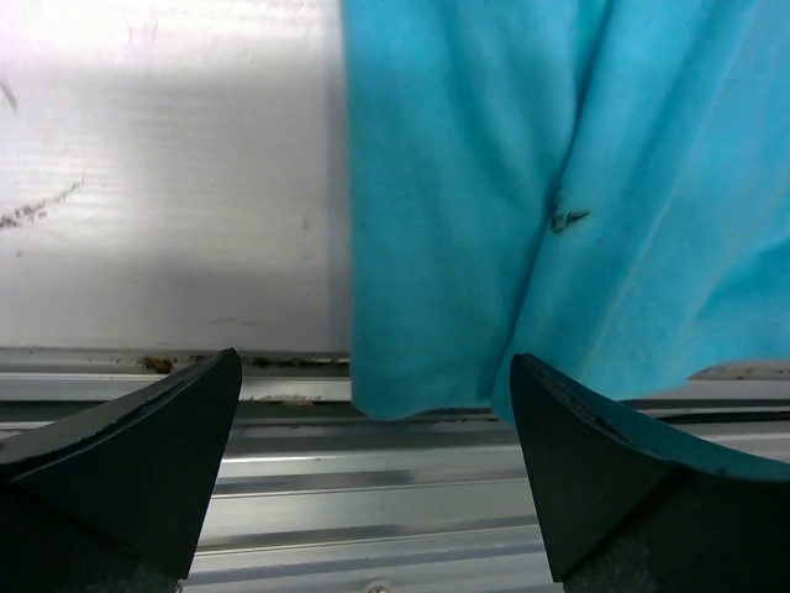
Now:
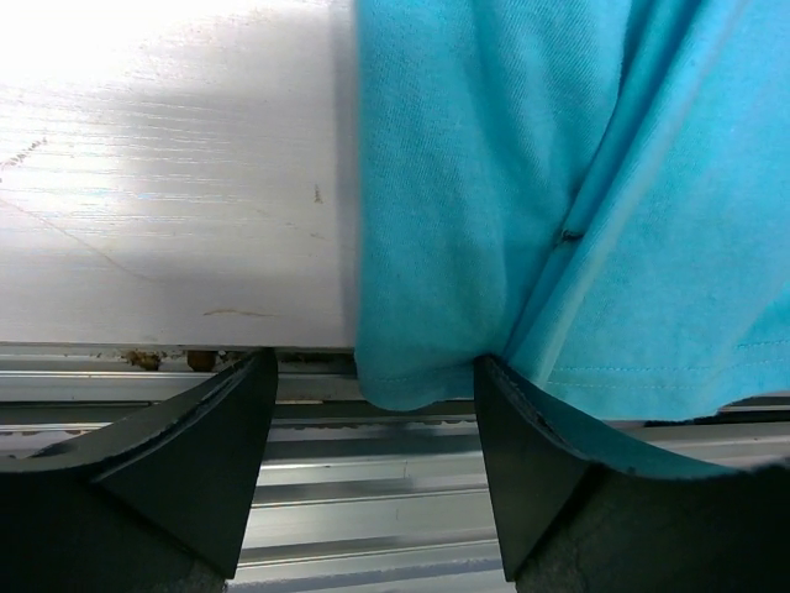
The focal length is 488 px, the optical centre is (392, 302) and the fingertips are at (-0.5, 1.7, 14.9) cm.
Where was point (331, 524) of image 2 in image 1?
[320, 513]
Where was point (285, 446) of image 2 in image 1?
[279, 441]
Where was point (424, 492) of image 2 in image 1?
[410, 484]
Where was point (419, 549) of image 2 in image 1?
[402, 538]
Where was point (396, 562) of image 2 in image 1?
[381, 551]
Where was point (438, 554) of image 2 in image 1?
[421, 543]
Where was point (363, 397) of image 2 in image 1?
[353, 396]
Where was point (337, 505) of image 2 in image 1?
[325, 496]
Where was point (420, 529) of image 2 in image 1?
[404, 519]
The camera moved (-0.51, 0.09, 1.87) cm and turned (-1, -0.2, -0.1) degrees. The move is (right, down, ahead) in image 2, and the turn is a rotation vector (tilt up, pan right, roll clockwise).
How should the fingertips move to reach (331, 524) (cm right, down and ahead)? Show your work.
Match in image 1: (320, 513)
Lens distortion: small
Corrected for the turn = (320, 513) rotated by (1, 0.2, 0.1) degrees = (322, 503)
Disparity in y = 503 − 524 = -21 px
Pixels from centre = 503 − 302 = 201 px
Depth = (focal length × move down − pixels from centre × move ahead) ÷ disparity = (488 × 0.09 − 201 × 1.87) ÷ (-21) = (43.92 − 375.87) ÷ (-21) = -331.95 ÷ (-21) = 15.8 cm
Right of the camera = (x − centre x) × depth ÷ focal length = (331 − 392) × 15.8 ÷ 488 = -2.0 cm
Down from the camera = (y − centre y) × depth ÷ focal length = (524 − 302) × 15.8 ÷ 488 = 7.2 cm
From the fingertips = (right, down, depth) − fingertips = (-2.0, 7.2, 15.8) − (-0.5, 1.7, 14.9) = (-1.5, 5.5, 0.9) cm
Would the fingertips close on that exact spot? no
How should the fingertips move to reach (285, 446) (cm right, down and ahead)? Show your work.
Match in image 1: (279, 441)
Lens distortion: small
Corrected for the turn = (279, 441) rotated by (1, 0.2, 0.1) degrees = (281, 432)
Disparity in y = 432 − 446 = -14 px
Pixels from centre = 432 − 302 = 130 px
Depth = (focal length × move down − pixels from centre × move ahead) ÷ disparity = (488 × 0.09 − 130 × 1.87) ÷ (-14) = (43.92 − 243.1) ÷ (-14) = -199.18 ÷ (-14) = 14.2 cm
Right of the camera = (x − centre x) × depth ÷ focal length = (285 − 392) × 14.2 ÷ 488 = -3.1 cm
Down from the camera = (y − centre y) × depth ÷ focal length = (446 − 302) × 14.2 ÷ 488 = 4.2 cm
From the fingertips = (right, down, depth) − fingertips = (-3.1, 4.2, 14.2) − (-0.5, 1.7, 14.9) = (-2.6, 2.5, -0.7) cm
Would the fingertips close on that exact spot? maybe
